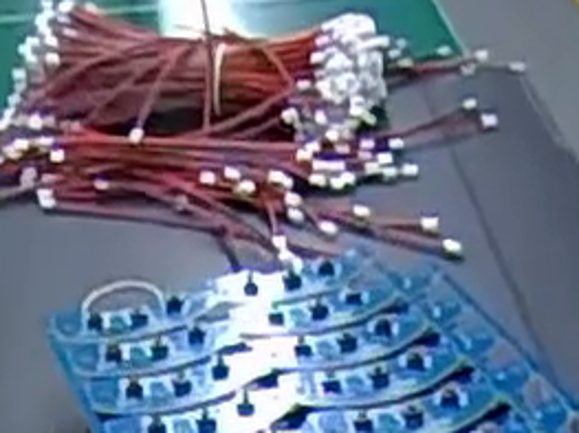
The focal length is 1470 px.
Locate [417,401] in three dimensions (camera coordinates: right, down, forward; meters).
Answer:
(0.043, 0.063, 0.503)

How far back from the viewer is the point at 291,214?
679 millimetres

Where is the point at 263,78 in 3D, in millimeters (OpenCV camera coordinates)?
(-13, -70, 739)

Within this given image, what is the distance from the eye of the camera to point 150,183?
70.7 cm

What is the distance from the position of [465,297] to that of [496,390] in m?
0.071

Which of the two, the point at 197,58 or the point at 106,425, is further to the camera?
the point at 197,58

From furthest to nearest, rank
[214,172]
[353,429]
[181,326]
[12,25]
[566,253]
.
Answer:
[12,25]
[214,172]
[566,253]
[181,326]
[353,429]

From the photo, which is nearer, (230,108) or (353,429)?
(353,429)

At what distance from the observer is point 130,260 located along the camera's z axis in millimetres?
656

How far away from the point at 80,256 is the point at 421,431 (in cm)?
23.6

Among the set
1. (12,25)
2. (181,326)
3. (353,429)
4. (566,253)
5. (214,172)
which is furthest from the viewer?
(12,25)

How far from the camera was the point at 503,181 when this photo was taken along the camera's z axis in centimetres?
70.0

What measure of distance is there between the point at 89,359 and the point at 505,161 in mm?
267

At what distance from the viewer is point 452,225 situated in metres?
0.667

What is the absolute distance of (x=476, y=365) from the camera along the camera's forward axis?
0.526m

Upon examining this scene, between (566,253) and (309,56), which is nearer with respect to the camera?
(566,253)

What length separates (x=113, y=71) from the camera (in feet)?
2.456

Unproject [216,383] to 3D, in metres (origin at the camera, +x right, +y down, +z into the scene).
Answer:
(-0.026, 0.059, 0.517)

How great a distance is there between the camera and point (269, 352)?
1.759 ft

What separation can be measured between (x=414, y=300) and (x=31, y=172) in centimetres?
23.9

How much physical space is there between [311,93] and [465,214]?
10.5 centimetres

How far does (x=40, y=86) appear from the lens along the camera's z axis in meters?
0.750

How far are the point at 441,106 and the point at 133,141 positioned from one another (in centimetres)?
16.6
